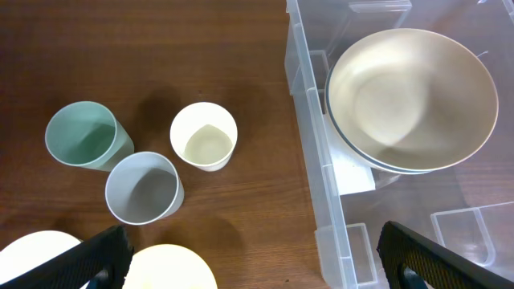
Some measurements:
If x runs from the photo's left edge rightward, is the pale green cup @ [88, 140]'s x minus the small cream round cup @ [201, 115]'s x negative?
Yes
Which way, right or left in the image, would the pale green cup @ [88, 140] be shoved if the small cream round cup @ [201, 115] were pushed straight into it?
Left
